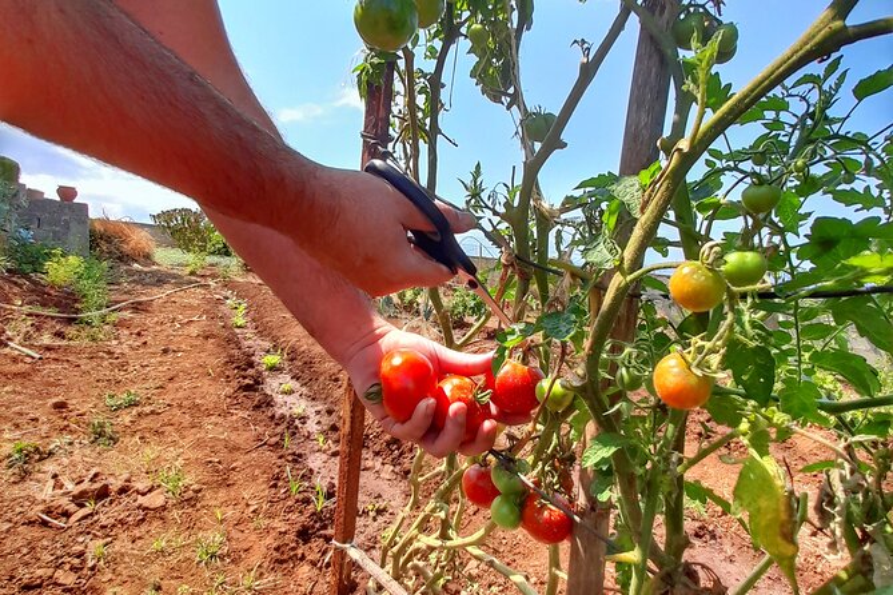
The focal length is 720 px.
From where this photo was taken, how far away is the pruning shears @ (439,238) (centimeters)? Roughly 58.1 cm.
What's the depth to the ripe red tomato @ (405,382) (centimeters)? Roughly 59.3 cm.
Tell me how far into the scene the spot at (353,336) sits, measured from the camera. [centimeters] Roughly 73.0 cm.
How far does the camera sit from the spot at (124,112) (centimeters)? Roughly 44.5 cm.
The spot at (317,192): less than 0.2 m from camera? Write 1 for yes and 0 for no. 0
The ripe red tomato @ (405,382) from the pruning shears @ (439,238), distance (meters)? Roughly 0.122 m.
